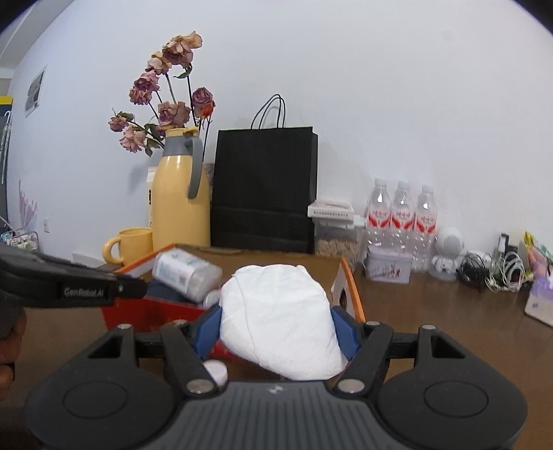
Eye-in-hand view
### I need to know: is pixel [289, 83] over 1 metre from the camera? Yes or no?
no

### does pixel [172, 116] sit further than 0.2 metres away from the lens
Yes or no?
yes

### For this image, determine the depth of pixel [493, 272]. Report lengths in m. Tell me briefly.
The depth is 0.497 metres.

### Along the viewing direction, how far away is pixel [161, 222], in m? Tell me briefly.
Around 0.519 metres.

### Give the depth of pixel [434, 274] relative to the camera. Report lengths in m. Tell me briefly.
It's 0.578 metres away.

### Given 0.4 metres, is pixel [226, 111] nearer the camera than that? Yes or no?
no

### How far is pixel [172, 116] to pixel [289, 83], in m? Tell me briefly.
My estimate is 0.332 metres.

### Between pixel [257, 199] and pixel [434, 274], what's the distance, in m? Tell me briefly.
I get 0.494 metres.

